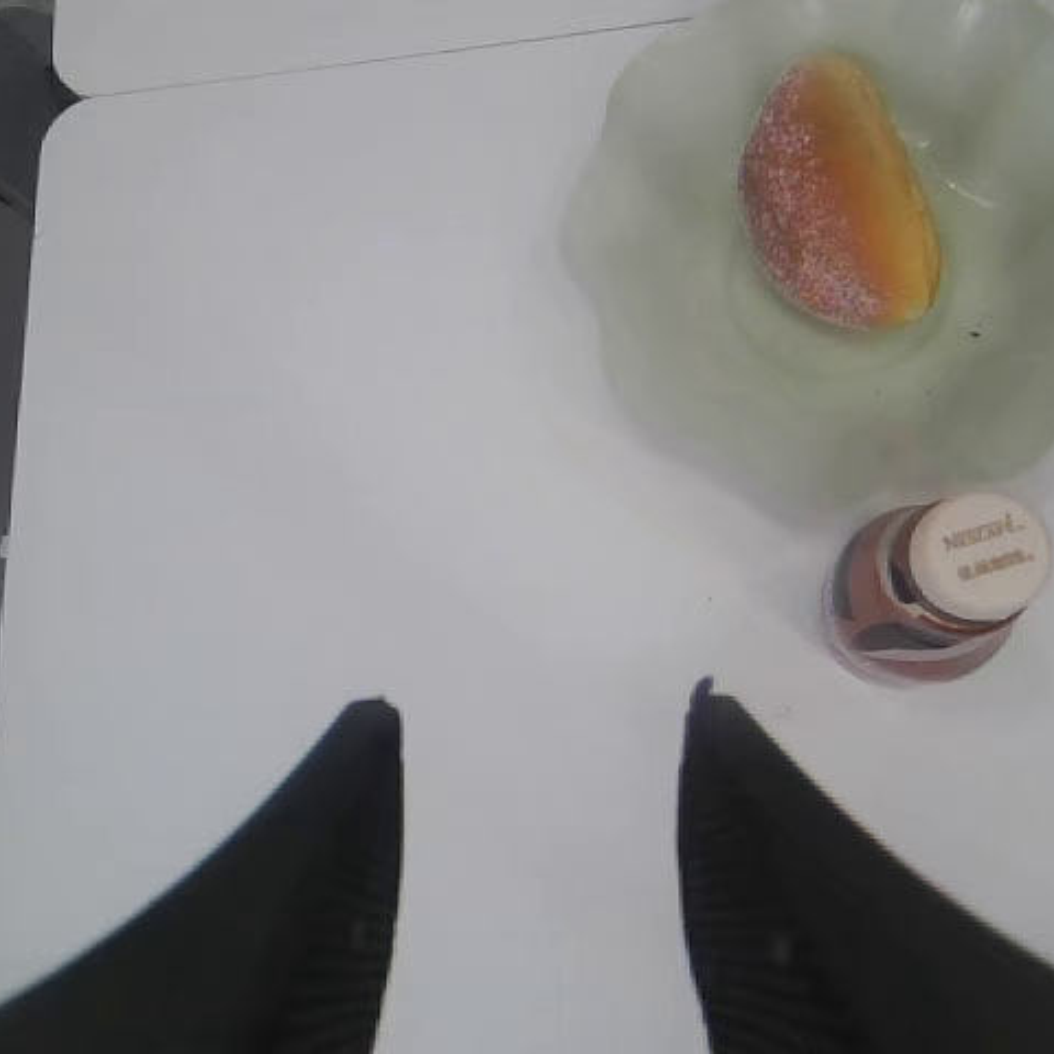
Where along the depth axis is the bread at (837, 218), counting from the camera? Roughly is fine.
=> 0.40 m or so.
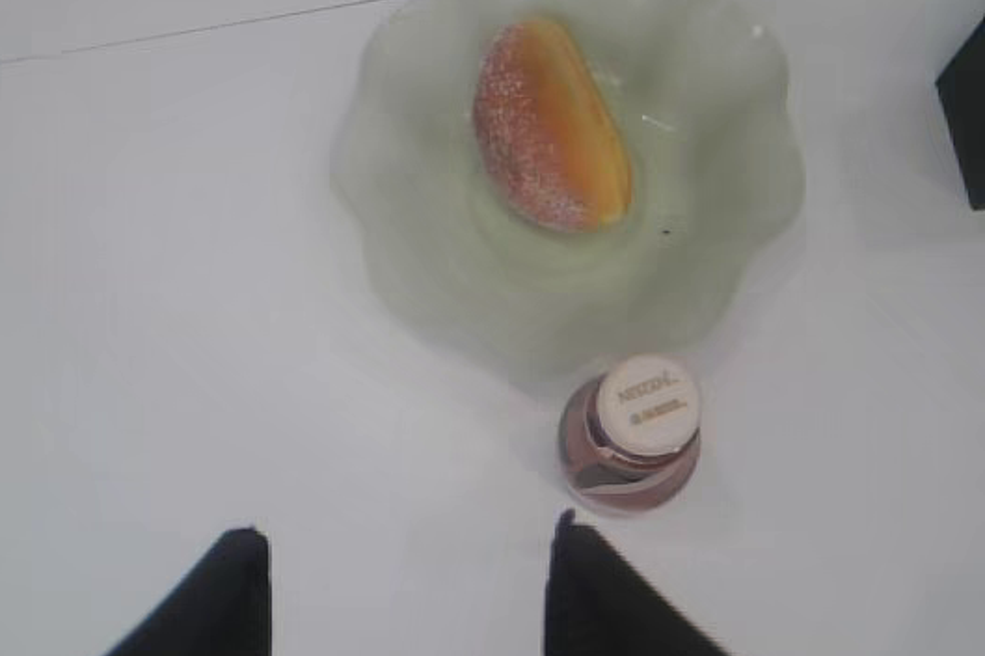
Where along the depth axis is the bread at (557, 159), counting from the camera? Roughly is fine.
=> 0.42 m or so.
